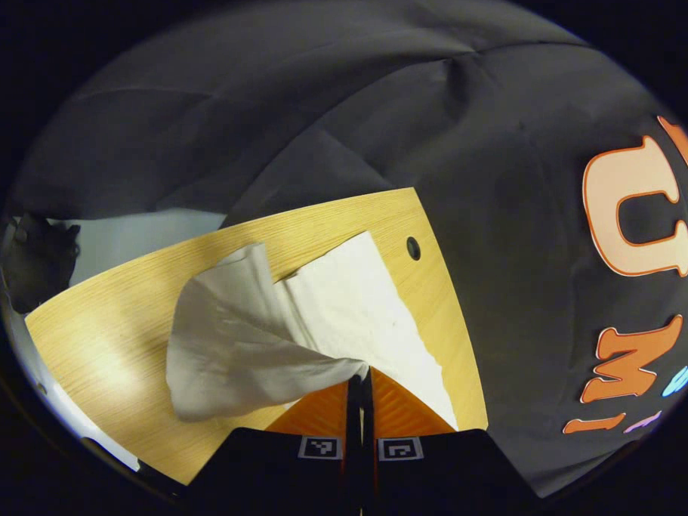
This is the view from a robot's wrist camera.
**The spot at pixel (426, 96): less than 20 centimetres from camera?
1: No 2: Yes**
1

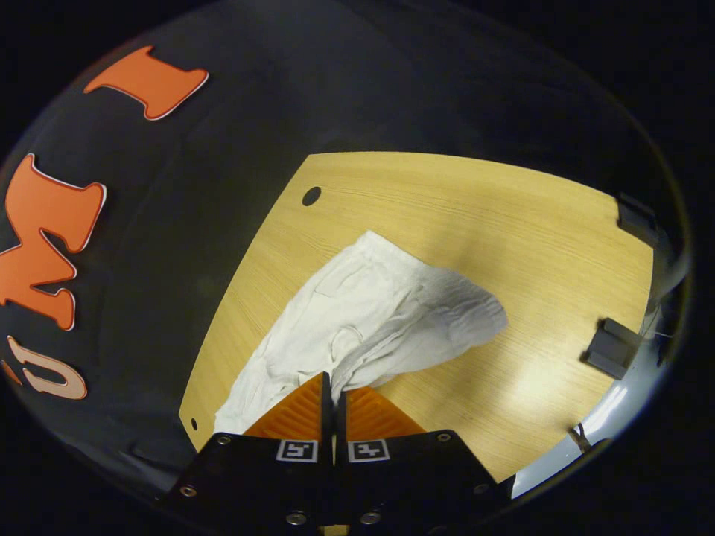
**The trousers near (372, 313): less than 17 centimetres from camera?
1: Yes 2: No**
2

